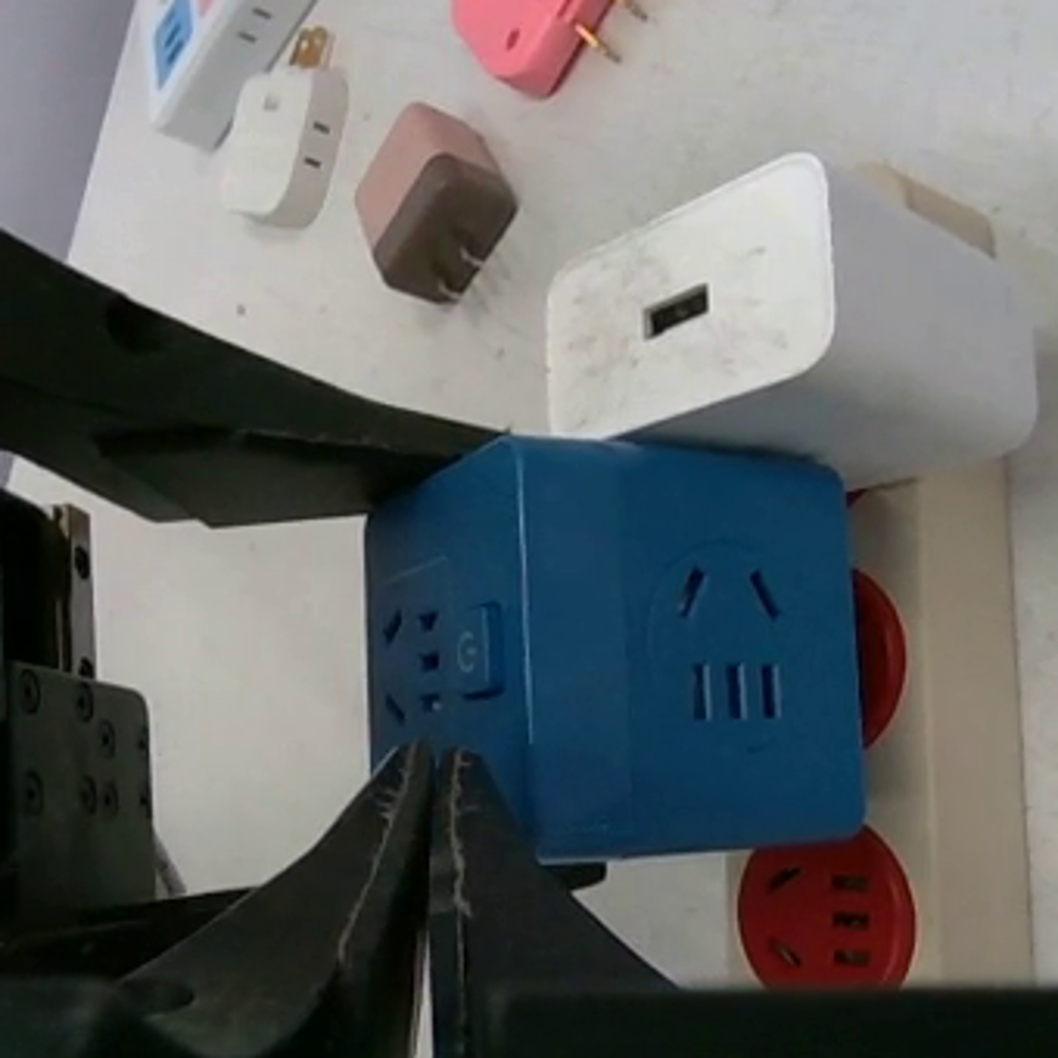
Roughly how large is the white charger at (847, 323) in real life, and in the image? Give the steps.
Actual span ≈ 7.4 cm
Endpoints: (562, 272), (1034, 357)
Apparent span = √((1034 − 562)² + (357 − 272)²) = 480 px
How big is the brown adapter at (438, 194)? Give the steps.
Actual span ≈ 5.2 cm
Endpoints: (383, 277), (478, 135)
Apparent span = √((478 − 383)² + (277 − 135)²) = 171 px
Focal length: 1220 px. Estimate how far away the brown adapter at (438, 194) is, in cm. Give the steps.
Distance = focal length × actual span / apparent span = 1220 × 5.2 / 171 = 37.1 cm
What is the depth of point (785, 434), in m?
0.180
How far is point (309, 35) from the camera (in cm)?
47.0
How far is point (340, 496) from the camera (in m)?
0.204
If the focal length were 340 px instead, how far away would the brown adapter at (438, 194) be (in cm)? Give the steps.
Distance = focal length × actual span / apparent span = 340 × 5.2 / 171 = 10.3 cm
